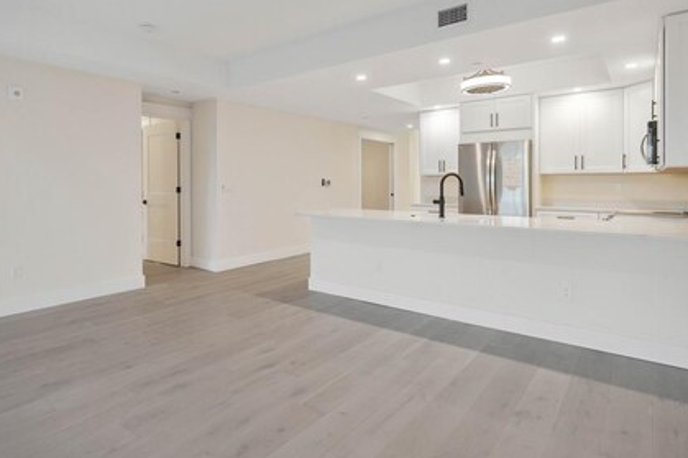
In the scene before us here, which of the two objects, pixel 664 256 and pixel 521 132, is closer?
pixel 664 256

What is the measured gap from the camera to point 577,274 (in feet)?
11.2

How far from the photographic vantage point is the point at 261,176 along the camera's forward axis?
254 inches

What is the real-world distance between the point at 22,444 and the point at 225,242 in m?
4.07

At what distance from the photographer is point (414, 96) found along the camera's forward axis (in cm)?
652

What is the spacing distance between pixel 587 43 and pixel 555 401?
9.27 feet

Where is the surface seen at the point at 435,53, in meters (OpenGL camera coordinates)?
(0.80, 1.58, -3.72)

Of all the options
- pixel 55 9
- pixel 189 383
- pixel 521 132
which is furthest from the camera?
pixel 521 132

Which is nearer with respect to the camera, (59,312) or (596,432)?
(596,432)

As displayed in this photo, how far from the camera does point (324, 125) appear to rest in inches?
301

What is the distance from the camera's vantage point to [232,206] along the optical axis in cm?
602

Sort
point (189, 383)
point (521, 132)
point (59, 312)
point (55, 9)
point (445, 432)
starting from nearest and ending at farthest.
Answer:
point (445, 432), point (189, 383), point (55, 9), point (59, 312), point (521, 132)

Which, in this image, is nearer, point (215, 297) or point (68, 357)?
point (68, 357)

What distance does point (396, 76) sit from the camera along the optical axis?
449 cm

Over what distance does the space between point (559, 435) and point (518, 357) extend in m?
0.96

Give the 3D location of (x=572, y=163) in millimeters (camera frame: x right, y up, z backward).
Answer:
(2958, 904, -5819)

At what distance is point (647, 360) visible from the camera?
3.19 metres

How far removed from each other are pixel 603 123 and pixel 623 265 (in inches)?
122

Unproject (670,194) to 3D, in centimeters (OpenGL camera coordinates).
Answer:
(390, 46, -550)

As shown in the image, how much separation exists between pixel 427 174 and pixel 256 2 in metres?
4.39

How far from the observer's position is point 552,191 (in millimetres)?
6285

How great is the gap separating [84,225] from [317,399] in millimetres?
3447

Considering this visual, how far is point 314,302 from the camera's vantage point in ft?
14.6
